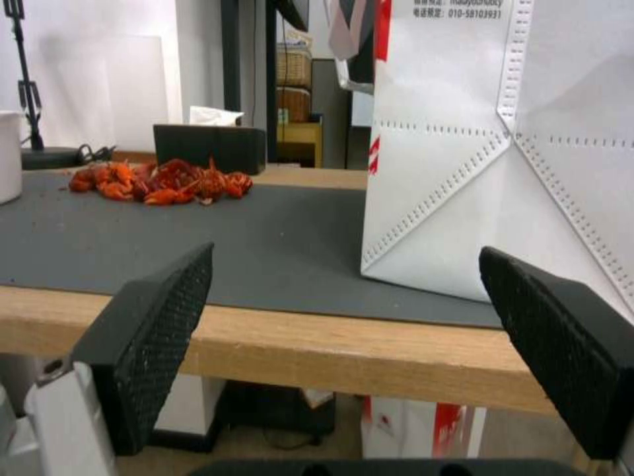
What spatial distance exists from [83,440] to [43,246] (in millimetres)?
356

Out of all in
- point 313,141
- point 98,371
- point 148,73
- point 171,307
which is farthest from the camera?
point 313,141

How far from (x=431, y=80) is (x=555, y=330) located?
0.606ft

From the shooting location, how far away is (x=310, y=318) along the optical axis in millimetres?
234

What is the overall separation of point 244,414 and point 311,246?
0.988 meters

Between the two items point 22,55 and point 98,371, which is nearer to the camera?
point 98,371

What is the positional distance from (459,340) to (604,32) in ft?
0.563

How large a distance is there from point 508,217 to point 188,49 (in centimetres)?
92.3

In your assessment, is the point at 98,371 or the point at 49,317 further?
the point at 49,317

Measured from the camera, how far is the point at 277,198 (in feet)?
1.754

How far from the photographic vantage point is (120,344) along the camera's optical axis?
7.1cm

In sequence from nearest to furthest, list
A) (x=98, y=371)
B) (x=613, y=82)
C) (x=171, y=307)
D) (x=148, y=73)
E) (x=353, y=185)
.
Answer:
(x=98, y=371) < (x=171, y=307) < (x=613, y=82) < (x=353, y=185) < (x=148, y=73)

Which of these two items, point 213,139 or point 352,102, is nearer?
point 213,139

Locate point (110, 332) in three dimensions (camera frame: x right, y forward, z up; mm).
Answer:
(-48, 75, -16)

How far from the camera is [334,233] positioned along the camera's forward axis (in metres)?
0.391

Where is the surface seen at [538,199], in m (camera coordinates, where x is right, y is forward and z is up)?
(0.159, 0.228, 0.023)

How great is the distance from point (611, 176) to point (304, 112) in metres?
2.455

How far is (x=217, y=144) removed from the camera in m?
0.698

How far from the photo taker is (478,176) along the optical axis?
23.5cm

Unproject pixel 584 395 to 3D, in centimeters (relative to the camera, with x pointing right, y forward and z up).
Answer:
(6.3, 7.5, -2.7)

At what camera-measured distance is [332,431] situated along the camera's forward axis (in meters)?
1.170

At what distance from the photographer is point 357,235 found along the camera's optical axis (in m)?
0.383

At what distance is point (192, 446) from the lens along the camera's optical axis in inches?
44.05
